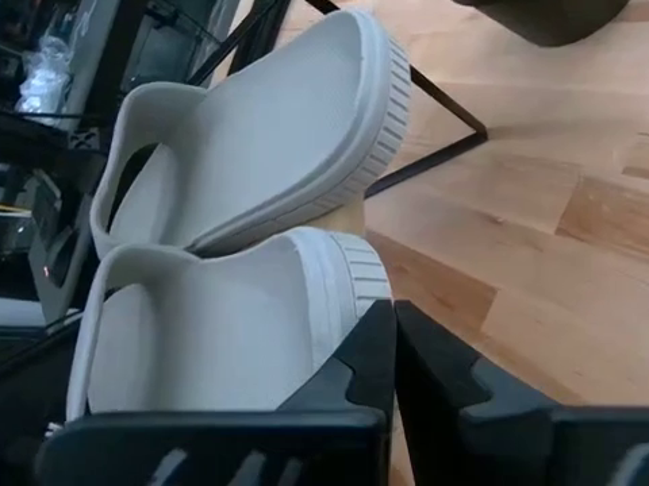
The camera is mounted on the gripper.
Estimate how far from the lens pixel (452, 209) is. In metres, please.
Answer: Roughly 0.32 metres.
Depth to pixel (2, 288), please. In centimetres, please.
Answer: Roughly 304 centimetres.
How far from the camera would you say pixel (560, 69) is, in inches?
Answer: Roughly 11 inches.
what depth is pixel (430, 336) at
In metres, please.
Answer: Roughly 0.08 metres.
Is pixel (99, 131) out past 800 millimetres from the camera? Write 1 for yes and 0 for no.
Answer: 0
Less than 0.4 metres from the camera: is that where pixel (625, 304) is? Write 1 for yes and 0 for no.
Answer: 1
